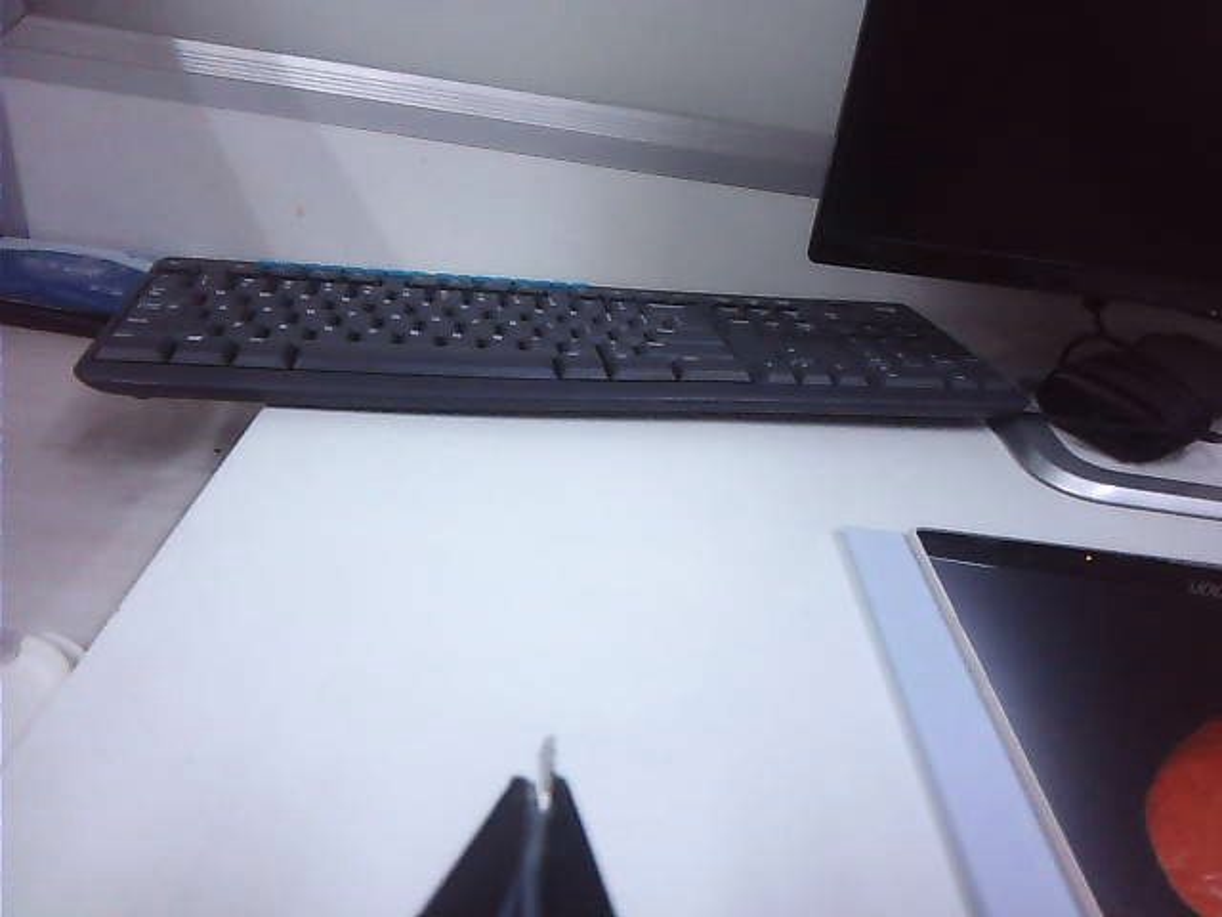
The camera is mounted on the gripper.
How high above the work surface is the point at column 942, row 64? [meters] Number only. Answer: 0.165
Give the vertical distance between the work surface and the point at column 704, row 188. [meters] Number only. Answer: 0.064
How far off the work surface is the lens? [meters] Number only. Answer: 0.182
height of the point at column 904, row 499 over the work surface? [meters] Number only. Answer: 0.000
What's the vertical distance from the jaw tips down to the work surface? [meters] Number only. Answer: 0.102
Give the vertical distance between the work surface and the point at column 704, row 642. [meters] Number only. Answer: 0.000
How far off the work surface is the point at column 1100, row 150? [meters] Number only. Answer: 0.142
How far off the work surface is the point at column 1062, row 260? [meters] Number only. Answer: 0.093
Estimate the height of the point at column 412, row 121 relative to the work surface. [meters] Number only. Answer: 0.081
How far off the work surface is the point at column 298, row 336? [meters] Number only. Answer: 0.021
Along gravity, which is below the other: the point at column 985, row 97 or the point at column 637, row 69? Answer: point at column 637, row 69
